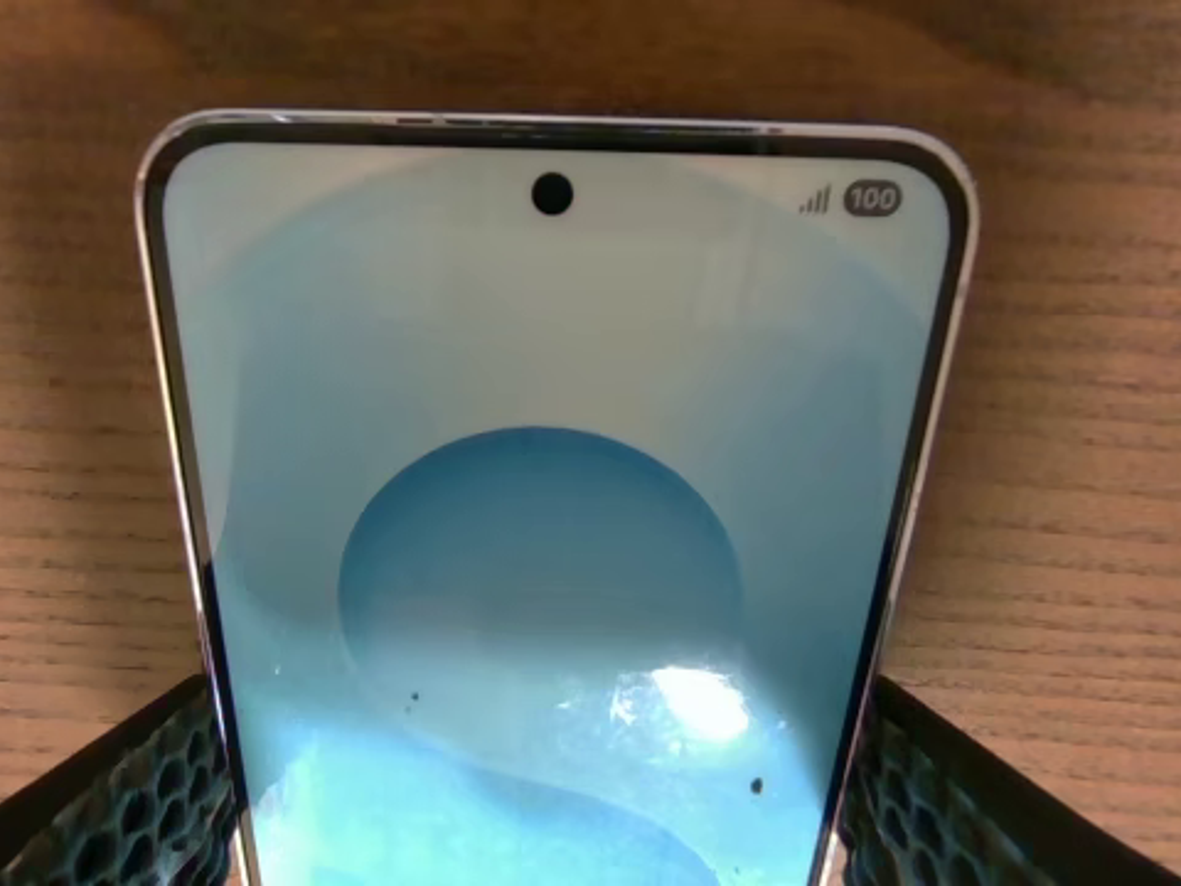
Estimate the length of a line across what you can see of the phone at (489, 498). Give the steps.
Real span ≈ 7.1 cm
Opposite edges: (180, 498), (916, 498)
Apparent span = 916 − 180 = 736 px
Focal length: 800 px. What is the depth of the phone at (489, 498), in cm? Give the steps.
Distance from the camera = focal length × real span ÷ apparent span = 800 × 7.1 ÷ 736 = 7.7 cm
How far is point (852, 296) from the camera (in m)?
0.068
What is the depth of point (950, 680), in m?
0.093
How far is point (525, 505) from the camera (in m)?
0.076
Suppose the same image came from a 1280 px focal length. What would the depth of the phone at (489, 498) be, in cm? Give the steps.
Distance from the camera = focal length × real span ÷ apparent span = 1280 × 7.1 ÷ 736 = 12.3 cm
